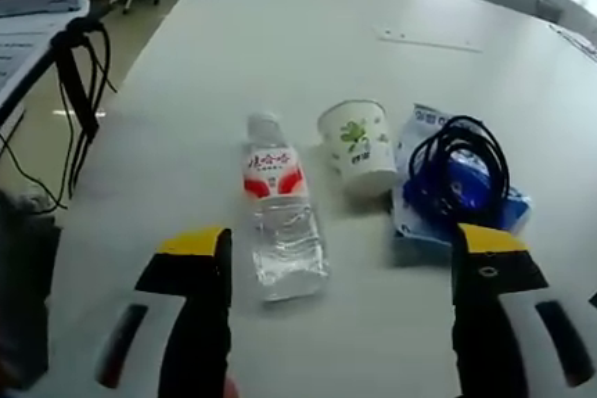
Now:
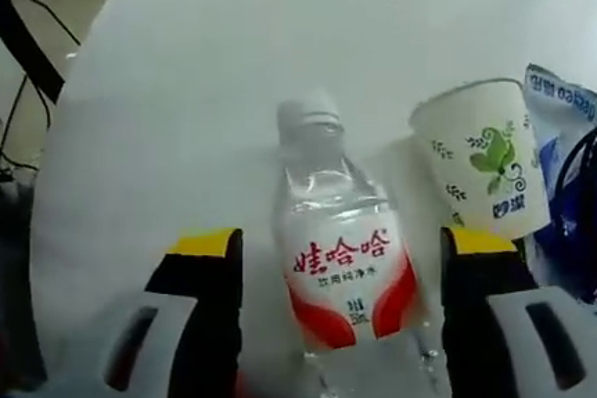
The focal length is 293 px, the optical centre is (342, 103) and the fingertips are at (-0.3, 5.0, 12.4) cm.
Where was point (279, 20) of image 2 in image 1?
[254, 78]
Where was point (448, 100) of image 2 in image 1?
[332, 111]
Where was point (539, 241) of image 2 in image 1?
[404, 199]
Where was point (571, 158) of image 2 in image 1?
[421, 146]
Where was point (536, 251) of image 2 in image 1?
[402, 204]
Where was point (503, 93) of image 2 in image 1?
[364, 107]
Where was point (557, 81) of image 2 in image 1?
[438, 114]
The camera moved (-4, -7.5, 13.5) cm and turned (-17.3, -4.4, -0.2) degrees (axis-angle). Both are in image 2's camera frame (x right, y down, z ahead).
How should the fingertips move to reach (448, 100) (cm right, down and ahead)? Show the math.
Same point in image 1: (332, 111)
Lens distortion: small
With the camera's turn undone = (332, 111) rotated by (17.3, 4.4, 0.2) degrees = (355, 20)
Shift in x = 355 - 448 = -93 px
Pixels from centre = 355 - 342 = 13 px
Depth = (focal length · move right - pixels from centre · move ahead) / shift = (293 · (-4) - 13 · 13.5) / (-93) = (-1172 - 175.5) / (-93) = -1347.5 / (-93) = 14.5 cm
Right of the camera ≈ 5.5 cm
Down from the camera ≈ -0.1 cm
From the fingertips = (right, down, depth) - fingertips = (5.5, -0.1, 14.5) - (-0.3, 5.0, 12.4) = (5.8, -5.1, 2.1) cm
Would closing now pinch that exact spot? no
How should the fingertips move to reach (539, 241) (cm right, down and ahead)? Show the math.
Same point in image 1: (404, 199)
Lens distortion: too large to triangulate
Estimated depth ≈ 13.4 cm
Right of the camera ≈ 12.1 cm
Down from the camera ≈ 8.5 cm
From the fingertips = (right, down, depth) - fingertips = (12.1, 8.5, 13.4) - (-0.3, 5.0, 12.4) = (12.4, 3.5, 1.0) cm
Would closing now pinch that exact spot? no
